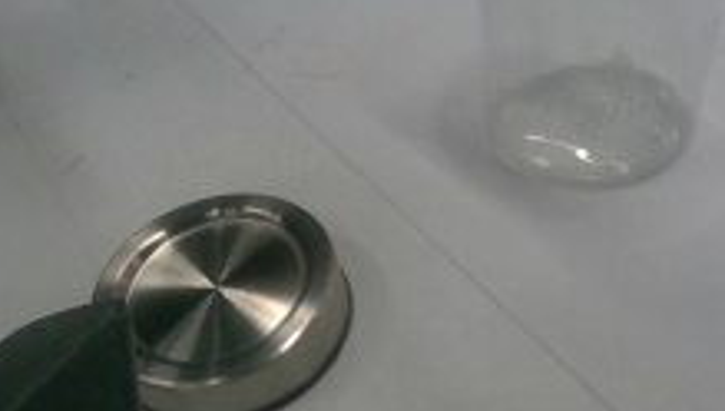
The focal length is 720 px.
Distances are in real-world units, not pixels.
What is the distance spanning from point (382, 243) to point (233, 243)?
0.156 feet

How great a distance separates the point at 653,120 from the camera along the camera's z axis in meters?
0.231

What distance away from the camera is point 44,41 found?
36.3 cm

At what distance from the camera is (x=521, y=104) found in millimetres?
241

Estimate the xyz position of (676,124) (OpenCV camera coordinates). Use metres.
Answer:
(0.105, -0.027, 0.235)

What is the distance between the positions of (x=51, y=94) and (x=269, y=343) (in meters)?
0.195

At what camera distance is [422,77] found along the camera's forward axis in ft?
0.974

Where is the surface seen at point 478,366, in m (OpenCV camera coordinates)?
(0.033, 0.045, 0.196)

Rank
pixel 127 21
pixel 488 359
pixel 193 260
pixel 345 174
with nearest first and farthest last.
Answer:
pixel 488 359 < pixel 193 260 < pixel 345 174 < pixel 127 21

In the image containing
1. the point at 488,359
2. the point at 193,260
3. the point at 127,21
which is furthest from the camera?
the point at 127,21

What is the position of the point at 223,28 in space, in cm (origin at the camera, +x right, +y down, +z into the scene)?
(-6.3, -8.0, 34.7)

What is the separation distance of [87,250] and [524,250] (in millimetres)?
149

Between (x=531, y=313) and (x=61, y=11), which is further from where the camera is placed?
(x=61, y=11)

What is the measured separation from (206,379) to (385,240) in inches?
3.03

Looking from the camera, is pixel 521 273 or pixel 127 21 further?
pixel 127 21

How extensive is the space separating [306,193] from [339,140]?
0.029 meters

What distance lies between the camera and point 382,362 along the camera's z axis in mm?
202

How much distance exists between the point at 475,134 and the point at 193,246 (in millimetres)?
110

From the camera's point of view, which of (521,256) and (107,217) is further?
(107,217)

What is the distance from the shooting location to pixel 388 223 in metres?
0.241

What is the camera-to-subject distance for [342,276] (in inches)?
8.43

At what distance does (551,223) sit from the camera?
0.230 metres

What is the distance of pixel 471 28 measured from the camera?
318 millimetres
